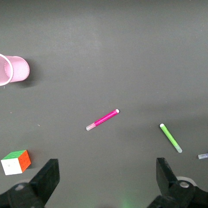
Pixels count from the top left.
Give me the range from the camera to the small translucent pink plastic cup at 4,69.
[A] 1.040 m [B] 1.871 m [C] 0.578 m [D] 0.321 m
C
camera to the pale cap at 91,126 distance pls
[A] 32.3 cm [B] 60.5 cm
B
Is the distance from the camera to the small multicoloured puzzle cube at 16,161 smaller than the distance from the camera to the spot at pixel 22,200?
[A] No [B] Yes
A
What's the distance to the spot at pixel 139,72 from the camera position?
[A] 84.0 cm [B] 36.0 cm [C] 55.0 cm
C
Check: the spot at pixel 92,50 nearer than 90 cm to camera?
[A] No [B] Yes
B
